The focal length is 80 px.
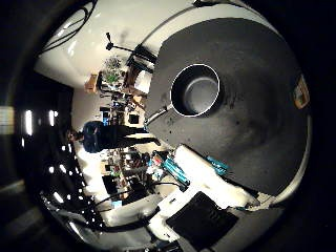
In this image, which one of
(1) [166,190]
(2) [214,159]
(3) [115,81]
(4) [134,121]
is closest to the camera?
(2) [214,159]

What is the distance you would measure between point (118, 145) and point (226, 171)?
1451mm

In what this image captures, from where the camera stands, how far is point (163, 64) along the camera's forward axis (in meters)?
0.530

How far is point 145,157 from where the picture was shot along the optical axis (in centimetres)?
219.9

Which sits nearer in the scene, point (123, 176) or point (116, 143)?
point (116, 143)

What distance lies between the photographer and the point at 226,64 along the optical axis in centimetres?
22.9

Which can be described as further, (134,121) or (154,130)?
(134,121)

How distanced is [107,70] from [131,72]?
0.391 meters

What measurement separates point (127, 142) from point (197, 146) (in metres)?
1.338

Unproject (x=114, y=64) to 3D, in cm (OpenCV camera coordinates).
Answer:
(-78.3, -89.4, 88.6)

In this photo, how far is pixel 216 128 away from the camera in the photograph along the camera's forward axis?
0.270m

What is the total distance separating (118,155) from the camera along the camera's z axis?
208.3cm

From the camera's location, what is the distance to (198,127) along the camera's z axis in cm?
32.7

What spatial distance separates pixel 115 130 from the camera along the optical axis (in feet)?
3.980

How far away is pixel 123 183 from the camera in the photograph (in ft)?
4.515

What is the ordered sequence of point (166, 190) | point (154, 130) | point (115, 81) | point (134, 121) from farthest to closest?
point (134, 121), point (166, 190), point (115, 81), point (154, 130)

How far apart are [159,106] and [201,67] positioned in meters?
0.337

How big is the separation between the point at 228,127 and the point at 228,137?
0.033 metres

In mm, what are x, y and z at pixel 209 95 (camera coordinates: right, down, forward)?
(166, -112, 287)

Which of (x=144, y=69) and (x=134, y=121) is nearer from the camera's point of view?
(x=144, y=69)

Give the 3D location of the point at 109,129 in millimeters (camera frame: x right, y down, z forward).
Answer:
(-946, 88, 1150)

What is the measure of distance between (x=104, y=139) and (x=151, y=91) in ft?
3.526

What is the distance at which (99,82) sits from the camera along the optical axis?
146.0 centimetres
